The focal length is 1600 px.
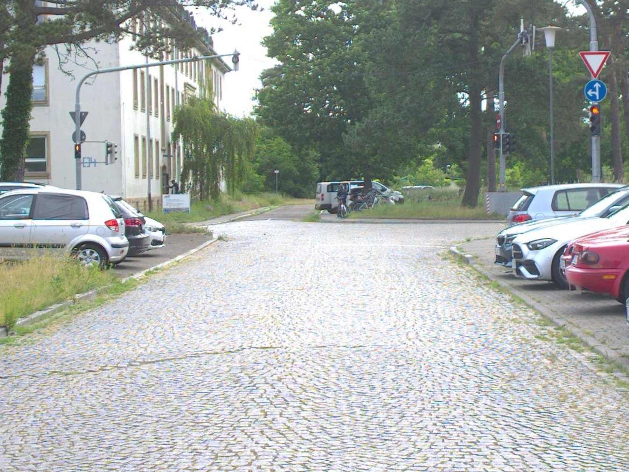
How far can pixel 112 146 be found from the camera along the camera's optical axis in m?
76.7

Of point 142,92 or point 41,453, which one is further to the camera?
point 142,92

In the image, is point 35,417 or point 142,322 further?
point 142,322

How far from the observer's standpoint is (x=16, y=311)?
18.0 m

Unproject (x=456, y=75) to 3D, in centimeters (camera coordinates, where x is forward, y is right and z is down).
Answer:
(6875, 613, -686)

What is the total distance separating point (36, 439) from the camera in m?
9.77

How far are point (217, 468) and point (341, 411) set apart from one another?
230 cm

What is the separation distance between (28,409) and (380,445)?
2.93m

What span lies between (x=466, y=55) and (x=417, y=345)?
56.4 meters

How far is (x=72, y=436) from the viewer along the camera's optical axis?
389 inches

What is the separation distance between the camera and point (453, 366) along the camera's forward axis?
13314 mm

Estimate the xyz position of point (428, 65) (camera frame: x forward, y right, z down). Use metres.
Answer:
(70.66, 5.05, -7.49)

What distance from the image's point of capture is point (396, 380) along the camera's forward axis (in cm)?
1228

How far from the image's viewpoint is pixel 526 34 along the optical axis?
6503 centimetres

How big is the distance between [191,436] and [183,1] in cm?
4138

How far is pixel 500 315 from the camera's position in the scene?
1851 cm

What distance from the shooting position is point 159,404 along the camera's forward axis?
11052mm

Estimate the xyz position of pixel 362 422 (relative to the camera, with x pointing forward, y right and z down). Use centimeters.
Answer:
(1020, 30, 118)

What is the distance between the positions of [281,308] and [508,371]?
6535 mm

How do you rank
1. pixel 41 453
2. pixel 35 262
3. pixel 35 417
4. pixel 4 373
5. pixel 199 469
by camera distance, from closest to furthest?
pixel 199 469 < pixel 41 453 < pixel 35 417 < pixel 4 373 < pixel 35 262

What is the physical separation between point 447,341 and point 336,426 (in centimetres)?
564

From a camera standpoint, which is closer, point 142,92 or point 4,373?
point 4,373

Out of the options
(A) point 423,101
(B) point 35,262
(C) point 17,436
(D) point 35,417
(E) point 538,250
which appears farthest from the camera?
(A) point 423,101
